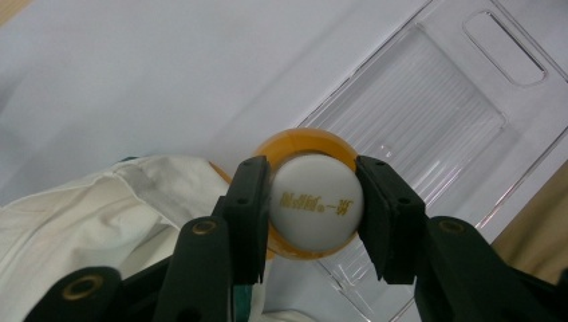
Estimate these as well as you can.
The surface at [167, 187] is 9 centimeters above the tabletop.
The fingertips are 18 centimeters off the tabletop.
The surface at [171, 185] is 9 centimeters above the tabletop.
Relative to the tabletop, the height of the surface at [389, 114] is 0 centimeters.
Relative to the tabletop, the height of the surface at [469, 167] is 0 centimeters.
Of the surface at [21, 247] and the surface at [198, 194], the surface at [21, 247] is lower.
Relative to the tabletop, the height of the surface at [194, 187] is 8 centimeters.
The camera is 29 centimeters above the tabletop.
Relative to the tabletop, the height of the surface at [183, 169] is 8 centimeters.
